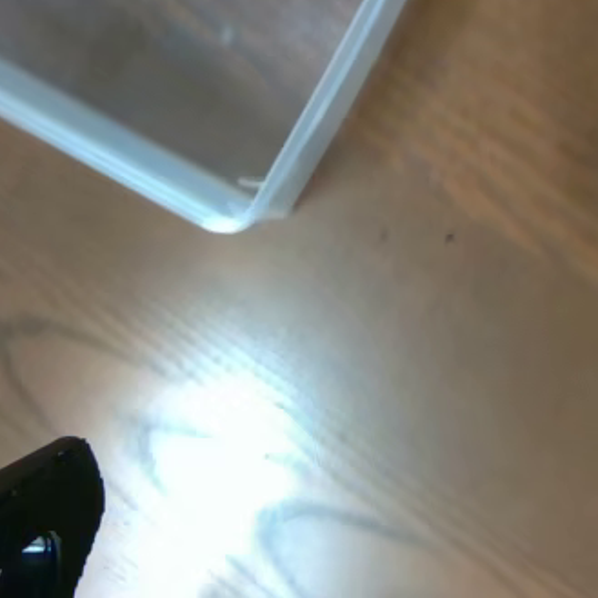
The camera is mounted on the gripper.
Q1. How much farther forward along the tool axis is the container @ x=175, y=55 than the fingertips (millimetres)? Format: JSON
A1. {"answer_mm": 307}

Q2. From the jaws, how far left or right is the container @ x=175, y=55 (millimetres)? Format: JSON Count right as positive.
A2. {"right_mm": -118}

